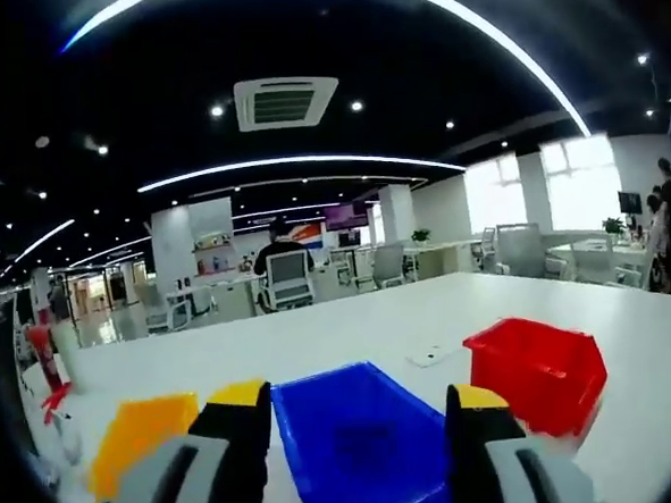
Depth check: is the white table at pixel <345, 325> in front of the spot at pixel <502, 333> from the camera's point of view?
nope
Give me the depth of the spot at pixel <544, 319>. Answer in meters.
Close to 0.363 meters.
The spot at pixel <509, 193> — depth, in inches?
About 150.3 inches from the camera.
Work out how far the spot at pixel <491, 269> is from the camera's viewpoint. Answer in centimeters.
Somewhere near 360.5 centimeters.
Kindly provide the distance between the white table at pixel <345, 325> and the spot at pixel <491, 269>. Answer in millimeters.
Close to 4054 millimeters.
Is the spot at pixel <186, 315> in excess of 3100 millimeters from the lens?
nope
